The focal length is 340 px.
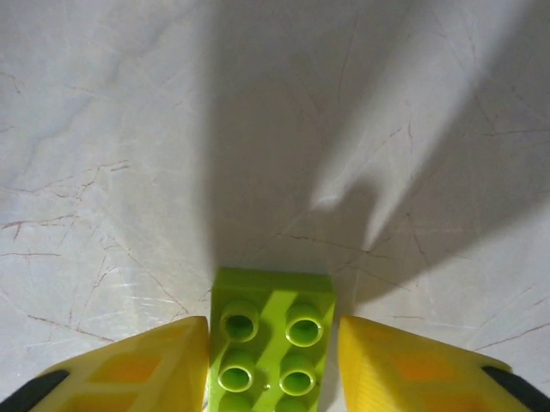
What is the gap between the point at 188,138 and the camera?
0.267 ft

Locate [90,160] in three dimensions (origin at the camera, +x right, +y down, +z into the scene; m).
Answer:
(-0.044, -0.011, 0.083)

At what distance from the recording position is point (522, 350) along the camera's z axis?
4.03 inches

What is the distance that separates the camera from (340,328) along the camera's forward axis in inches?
3.42

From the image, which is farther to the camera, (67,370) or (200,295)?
(200,295)

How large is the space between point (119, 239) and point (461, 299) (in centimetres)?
9.7

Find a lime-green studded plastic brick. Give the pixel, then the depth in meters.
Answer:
[272,296], 0.086 meters

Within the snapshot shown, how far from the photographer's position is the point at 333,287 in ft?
0.29

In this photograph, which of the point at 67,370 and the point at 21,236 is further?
the point at 21,236

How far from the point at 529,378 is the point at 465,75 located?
97 millimetres

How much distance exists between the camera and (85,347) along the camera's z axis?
0.10 meters

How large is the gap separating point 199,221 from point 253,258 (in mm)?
17

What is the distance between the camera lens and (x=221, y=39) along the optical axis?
7.4cm

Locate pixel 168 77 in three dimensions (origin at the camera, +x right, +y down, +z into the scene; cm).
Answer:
(-2.3, -3.0, 7.7)

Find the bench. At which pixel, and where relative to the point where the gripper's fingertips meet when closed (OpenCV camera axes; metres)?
[113, 154], offset (-0.039, -0.048, -0.010)

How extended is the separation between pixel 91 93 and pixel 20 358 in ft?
0.28

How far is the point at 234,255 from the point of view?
91 millimetres

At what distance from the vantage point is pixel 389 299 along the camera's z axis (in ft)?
0.32
